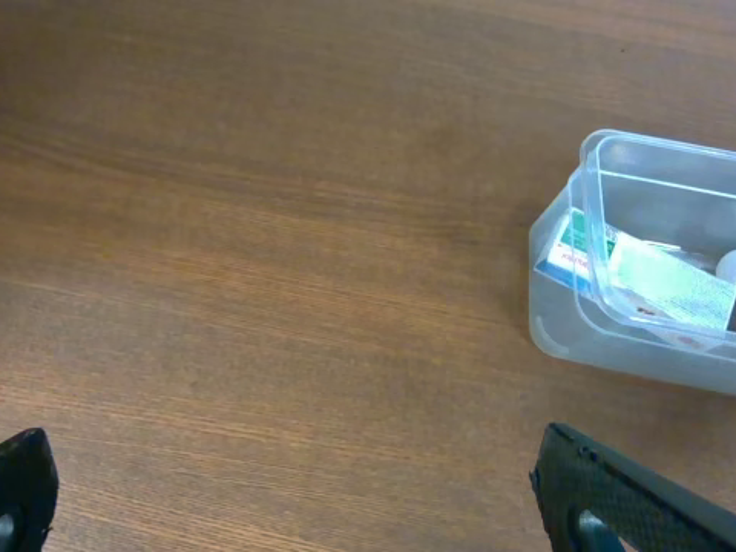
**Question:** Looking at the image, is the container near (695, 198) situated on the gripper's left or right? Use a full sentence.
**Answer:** With the gripper as reference, the container sits to the right.

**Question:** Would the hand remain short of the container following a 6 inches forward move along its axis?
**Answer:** Yep

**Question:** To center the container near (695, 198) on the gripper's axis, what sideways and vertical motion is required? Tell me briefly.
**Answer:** Go 10.9 inches right and 1.2 inches down.

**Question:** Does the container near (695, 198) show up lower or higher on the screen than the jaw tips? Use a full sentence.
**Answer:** In the image, the container near (695, 198) appears higher than the jaw tips.

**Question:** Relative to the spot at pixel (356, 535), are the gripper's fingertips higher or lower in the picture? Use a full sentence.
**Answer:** The gripper's fingertips are higher in the picture.

